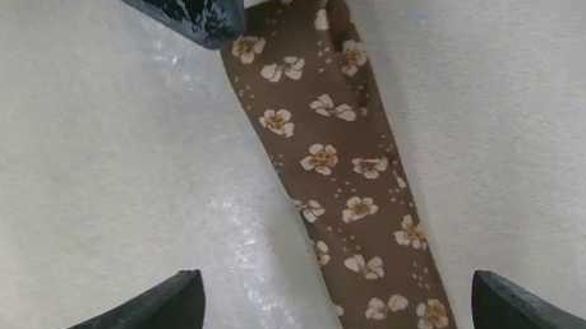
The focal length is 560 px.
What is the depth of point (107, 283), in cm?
19.8
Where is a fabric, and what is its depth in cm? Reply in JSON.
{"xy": [296, 63], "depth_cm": 15.4}
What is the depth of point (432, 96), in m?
0.181
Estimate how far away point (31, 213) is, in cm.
20.0
